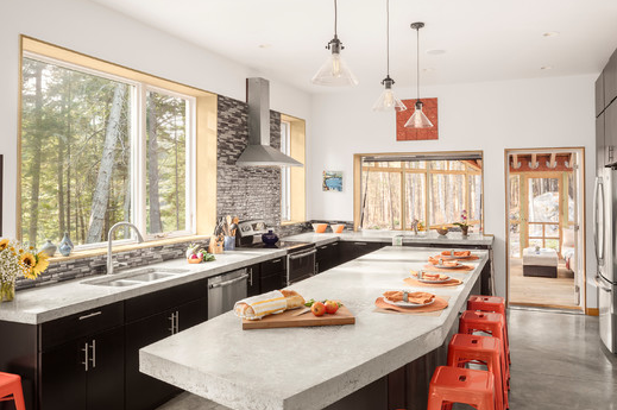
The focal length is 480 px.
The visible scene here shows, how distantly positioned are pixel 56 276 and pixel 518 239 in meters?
9.06

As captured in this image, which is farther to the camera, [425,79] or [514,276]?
[514,276]

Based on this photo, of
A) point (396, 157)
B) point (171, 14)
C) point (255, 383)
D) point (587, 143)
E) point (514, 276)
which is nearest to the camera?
point (255, 383)

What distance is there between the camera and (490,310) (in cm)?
360

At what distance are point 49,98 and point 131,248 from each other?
1.30 meters

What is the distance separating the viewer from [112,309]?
305cm

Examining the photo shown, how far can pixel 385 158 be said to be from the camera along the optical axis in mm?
6999

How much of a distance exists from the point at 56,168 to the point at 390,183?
4.68 m

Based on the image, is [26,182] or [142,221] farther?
[142,221]

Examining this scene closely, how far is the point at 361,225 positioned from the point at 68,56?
4666 millimetres

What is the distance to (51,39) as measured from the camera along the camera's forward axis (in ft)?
11.1

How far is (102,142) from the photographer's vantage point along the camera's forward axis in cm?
407

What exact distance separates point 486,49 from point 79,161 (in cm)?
399

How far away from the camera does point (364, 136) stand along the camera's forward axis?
275 inches

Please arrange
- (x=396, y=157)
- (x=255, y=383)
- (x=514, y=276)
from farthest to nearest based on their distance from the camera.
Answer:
(x=514, y=276) → (x=396, y=157) → (x=255, y=383)

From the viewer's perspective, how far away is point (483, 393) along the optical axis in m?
2.07

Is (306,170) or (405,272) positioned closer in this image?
(405,272)

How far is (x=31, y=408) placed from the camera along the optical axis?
8.56 feet

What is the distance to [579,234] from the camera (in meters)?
6.11

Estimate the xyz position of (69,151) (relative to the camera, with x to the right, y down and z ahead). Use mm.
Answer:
(-1837, -412, 3770)

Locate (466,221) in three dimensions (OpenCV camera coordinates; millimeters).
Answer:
(2188, 230, 6476)

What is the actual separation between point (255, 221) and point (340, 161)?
208 cm

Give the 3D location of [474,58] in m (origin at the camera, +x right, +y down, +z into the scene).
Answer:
(1.84, -1.62, 5.19)
